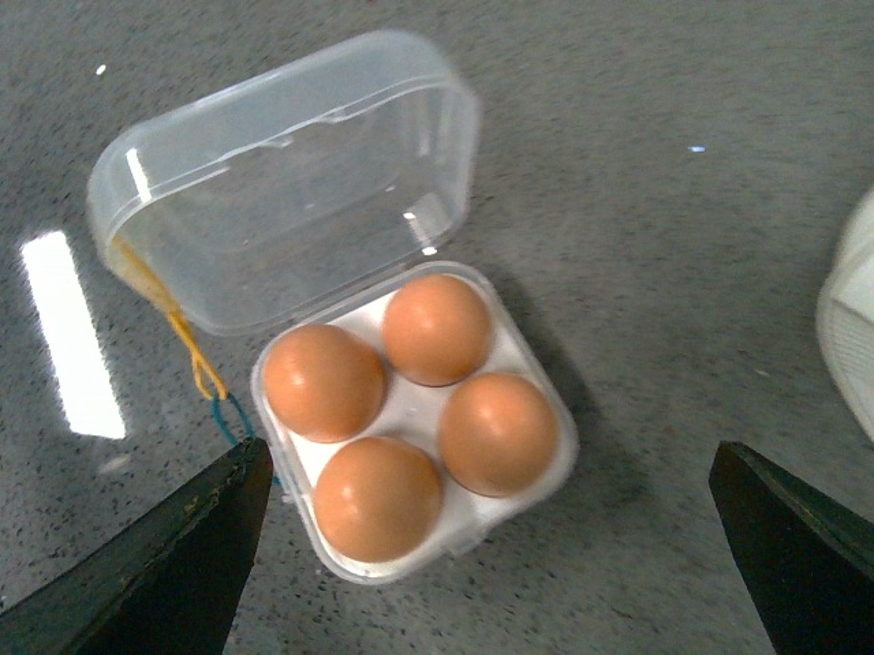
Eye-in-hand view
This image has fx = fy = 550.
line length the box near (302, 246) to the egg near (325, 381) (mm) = 58
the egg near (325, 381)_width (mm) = 43
